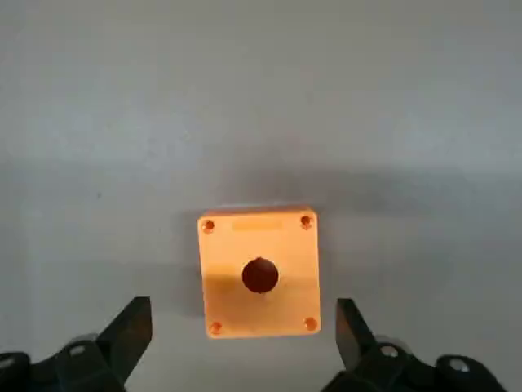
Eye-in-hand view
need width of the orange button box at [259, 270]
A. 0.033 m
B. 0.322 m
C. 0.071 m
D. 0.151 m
C.
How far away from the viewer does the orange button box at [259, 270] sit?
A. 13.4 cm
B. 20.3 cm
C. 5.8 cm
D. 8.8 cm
B.
